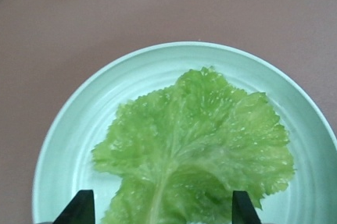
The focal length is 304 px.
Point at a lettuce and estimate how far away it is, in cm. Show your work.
Location: (195, 151)
Endpoints: (101, 221), (268, 98)
Size in pixels = √((268 − 101)² + (221 − 98)²) = 207 px
Actual size ≈ 13.6 cm
Depth = focal length × actual size / size in pixels = 304 × 13.6 / 207 = 20.0 cm
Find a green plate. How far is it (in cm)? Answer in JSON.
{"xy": [70, 136], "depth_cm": 20.8}
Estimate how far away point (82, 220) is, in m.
0.14
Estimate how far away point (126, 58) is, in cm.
22.1
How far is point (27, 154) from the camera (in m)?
0.22
